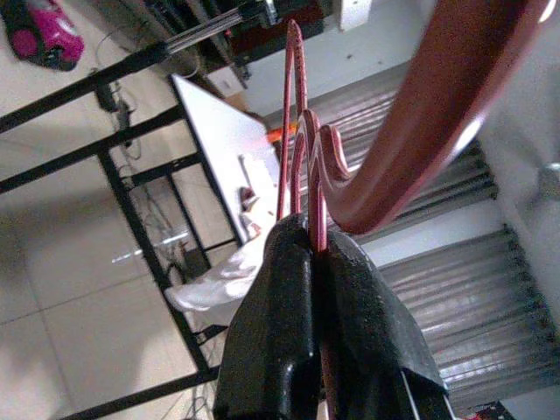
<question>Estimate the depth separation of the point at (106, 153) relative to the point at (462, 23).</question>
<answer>714mm</answer>
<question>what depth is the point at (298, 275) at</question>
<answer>68mm</answer>
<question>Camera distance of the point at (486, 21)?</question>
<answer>66mm</answer>
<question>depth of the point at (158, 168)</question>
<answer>812mm</answer>
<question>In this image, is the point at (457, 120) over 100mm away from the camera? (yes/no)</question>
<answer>No</answer>
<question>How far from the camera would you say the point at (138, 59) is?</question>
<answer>585mm</answer>
